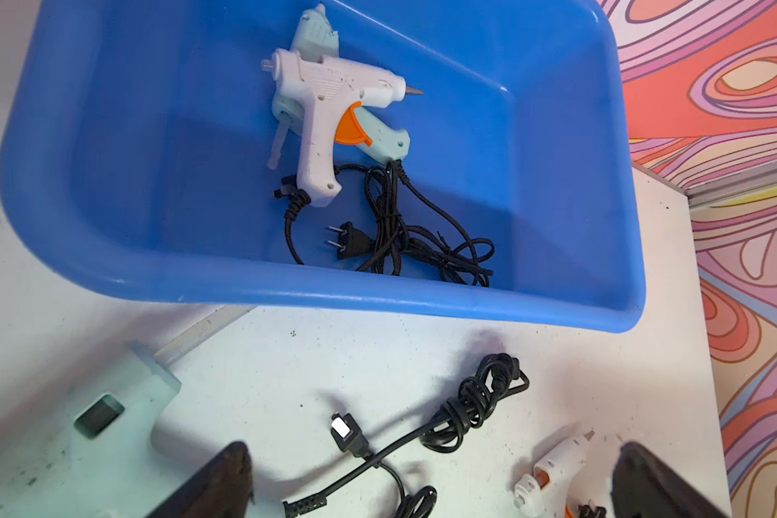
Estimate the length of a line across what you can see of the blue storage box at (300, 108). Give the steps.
Actual span: about 40.8 cm
Edges: (18, 90), (625, 130)
Span in pixels = sqrt((625 - 18)^2 + (130 - 90)^2) = 608 px
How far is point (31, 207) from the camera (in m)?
0.125
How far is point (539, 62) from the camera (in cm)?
42.6
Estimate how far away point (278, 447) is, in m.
0.261
